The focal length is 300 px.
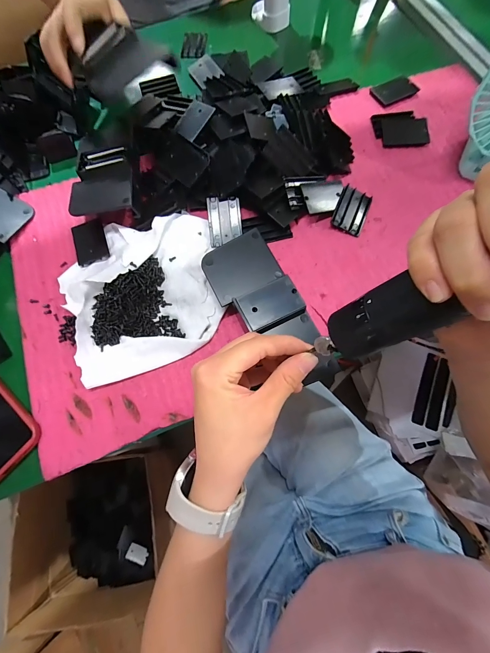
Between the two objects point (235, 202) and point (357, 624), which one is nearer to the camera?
point (357, 624)

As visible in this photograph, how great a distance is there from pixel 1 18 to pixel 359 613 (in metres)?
1.418

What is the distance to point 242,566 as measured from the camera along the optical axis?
410 millimetres

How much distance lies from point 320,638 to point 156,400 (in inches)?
9.39

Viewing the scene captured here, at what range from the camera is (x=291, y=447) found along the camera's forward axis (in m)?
0.448

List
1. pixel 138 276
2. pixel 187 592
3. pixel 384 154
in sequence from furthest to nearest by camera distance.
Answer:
pixel 384 154, pixel 138 276, pixel 187 592

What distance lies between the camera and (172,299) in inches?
12.61

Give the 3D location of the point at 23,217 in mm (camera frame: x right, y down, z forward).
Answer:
(-264, -130, 362)

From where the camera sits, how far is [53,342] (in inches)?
12.30

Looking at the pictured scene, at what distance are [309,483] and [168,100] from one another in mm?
581

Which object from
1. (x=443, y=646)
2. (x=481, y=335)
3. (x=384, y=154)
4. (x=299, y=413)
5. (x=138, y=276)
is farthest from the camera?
(x=299, y=413)

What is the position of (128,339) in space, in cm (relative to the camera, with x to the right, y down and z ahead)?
(-11.6, 1.3, 30.3)

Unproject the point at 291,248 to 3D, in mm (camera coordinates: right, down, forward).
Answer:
(52, -87, 338)

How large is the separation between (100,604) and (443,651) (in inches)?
35.62

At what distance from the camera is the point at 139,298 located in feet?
1.043

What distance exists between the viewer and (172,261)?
0.331 meters

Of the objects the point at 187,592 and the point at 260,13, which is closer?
the point at 187,592

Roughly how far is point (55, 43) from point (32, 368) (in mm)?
337

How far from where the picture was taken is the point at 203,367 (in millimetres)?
210

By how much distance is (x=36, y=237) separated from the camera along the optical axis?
0.357 metres

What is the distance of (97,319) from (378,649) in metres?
0.347

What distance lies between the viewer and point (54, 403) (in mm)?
296

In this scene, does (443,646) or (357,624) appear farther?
(357,624)
